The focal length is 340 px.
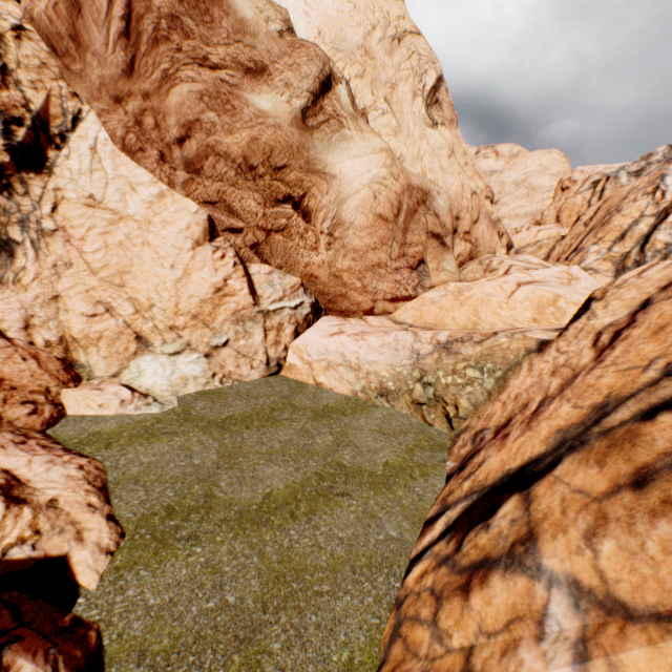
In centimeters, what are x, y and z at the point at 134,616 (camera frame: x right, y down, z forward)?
(-256, 358, 428)

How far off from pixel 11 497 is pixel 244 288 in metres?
8.42

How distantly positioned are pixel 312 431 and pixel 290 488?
2.34 metres

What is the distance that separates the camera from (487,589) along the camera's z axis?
389 centimetres

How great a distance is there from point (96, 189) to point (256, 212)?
545cm

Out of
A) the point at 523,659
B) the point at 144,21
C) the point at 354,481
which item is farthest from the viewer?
the point at 144,21

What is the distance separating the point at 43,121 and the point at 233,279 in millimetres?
8084

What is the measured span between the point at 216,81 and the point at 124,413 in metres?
11.6

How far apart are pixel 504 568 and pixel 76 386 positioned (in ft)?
33.8

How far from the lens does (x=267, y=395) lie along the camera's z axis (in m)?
10.7

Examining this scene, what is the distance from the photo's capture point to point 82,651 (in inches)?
148

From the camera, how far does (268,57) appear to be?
12.6 metres

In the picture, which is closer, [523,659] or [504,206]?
[523,659]

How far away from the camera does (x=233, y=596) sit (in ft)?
15.7

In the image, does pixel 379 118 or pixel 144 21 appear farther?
pixel 379 118

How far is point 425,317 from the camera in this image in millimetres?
14508

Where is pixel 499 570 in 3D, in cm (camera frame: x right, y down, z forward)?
(192, 275, 394)

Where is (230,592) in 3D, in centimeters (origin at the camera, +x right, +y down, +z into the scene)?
(-151, 368, 482)

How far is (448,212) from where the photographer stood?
54.3 feet

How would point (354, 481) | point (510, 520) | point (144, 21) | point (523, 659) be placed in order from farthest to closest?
1. point (144, 21)
2. point (354, 481)
3. point (510, 520)
4. point (523, 659)

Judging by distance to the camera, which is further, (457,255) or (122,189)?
(457,255)

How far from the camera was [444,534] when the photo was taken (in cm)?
561

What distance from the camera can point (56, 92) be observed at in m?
11.6
